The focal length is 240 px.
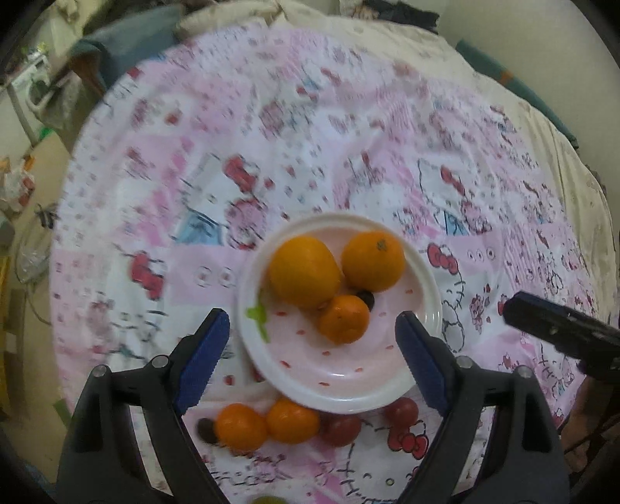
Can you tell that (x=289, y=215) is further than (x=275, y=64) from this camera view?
No

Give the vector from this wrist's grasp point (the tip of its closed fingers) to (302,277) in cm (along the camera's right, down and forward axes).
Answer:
(-0.7, -1.2, 5.9)

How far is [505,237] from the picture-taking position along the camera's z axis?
28.3 cm

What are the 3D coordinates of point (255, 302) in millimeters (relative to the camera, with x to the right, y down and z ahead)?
(-49, 47, 201)

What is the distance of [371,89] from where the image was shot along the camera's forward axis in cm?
36.6

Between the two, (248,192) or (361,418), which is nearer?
(361,418)

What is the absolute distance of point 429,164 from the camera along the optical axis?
1.103 ft

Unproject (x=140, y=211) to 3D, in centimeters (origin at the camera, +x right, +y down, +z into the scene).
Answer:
(-18.3, -4.0, 20.6)

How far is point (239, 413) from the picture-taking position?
5.73 inches

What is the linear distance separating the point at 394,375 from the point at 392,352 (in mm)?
25

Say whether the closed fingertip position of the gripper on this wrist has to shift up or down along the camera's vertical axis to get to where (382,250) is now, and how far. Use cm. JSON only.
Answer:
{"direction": "up", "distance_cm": 3.3}

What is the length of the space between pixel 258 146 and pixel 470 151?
40.2 cm

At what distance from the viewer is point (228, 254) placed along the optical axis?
0.725 feet

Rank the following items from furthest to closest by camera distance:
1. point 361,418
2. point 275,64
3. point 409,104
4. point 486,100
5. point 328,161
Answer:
point 486,100, point 409,104, point 275,64, point 328,161, point 361,418

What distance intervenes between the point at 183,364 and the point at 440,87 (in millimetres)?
829

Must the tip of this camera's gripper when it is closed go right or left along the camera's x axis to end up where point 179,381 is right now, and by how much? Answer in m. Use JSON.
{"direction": "left", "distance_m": 0.043}

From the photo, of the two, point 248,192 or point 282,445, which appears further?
point 248,192

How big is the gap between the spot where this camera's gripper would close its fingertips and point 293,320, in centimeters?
9.5

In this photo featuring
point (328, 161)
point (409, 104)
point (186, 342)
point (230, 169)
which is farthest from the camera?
point (409, 104)

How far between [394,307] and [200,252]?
0.204 metres

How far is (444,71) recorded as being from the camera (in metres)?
0.653

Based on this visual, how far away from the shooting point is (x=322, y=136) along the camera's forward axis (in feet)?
1.026

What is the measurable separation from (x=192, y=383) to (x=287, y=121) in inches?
13.97

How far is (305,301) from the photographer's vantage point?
19.5 centimetres

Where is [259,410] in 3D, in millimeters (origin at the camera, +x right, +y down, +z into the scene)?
(-45, 140, 169)

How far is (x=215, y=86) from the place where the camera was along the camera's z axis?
12.43 inches

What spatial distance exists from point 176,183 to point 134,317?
0.157 metres
